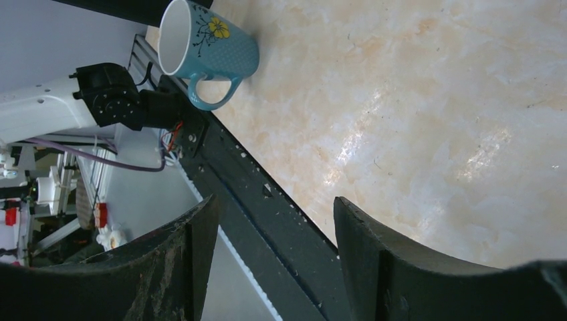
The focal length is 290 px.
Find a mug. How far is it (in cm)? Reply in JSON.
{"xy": [207, 51], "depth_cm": 30.9}
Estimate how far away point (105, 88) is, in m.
0.395
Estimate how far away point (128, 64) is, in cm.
71.1
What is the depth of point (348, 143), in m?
0.281
